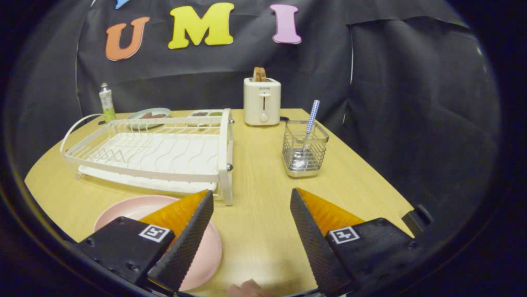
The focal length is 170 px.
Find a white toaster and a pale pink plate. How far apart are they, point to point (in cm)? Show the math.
White toaster: at (261, 91), depth ≈ 51.8 cm
Pale pink plate: at (132, 208), depth ≈ 17.2 cm
Offset across the image ≈ 34.3 cm
Depth offset = 51.8 − 17.2 = 34.6 cm
Total distance = √(offset across the image² + depth offset²) = √(34.3² + 34.6²) = 48.7 cm
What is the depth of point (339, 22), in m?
0.703
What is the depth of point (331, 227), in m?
0.075
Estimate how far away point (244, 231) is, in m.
0.186
